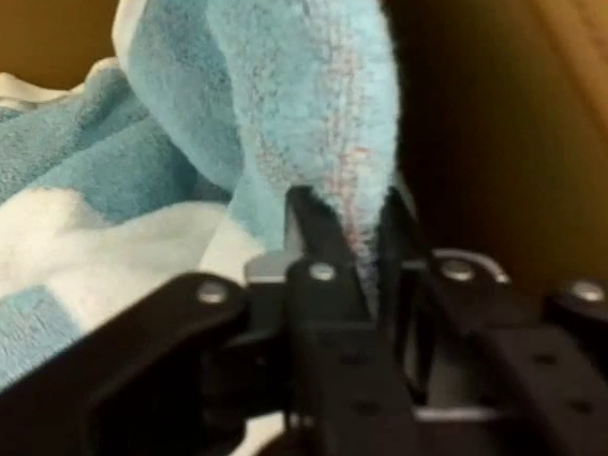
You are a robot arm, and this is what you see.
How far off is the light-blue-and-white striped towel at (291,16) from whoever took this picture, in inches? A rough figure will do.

6 in

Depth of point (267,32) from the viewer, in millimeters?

157 mm

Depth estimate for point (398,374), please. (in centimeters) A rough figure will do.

10 cm

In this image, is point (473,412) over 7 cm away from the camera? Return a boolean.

True

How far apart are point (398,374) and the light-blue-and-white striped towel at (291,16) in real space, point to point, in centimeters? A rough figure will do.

8 cm

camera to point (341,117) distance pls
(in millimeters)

156 mm

